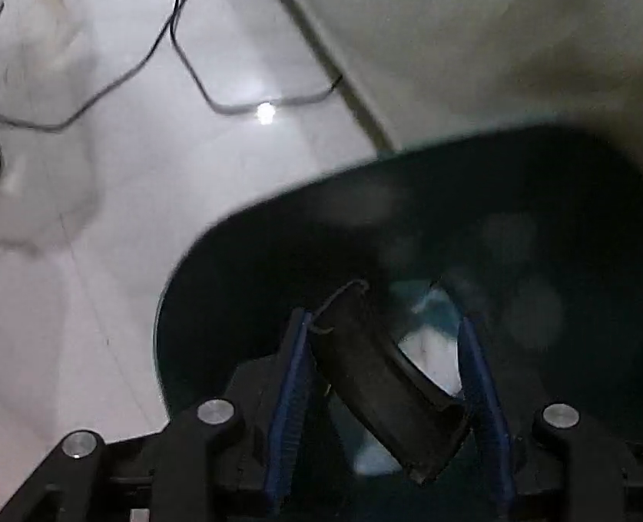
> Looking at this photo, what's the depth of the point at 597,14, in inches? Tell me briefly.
Along the camera's viewing axis, the point at 597,14 is 5.3 inches out.
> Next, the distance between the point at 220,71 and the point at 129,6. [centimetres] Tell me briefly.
Measured in 3D, the distance from the point at 220,71 to the point at 129,6 is 17.7 centimetres.
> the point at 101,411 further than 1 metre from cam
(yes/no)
No
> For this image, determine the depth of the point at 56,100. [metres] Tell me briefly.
The camera sees the point at 56,100 at a depth of 0.473 metres.
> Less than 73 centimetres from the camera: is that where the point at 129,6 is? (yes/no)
Yes
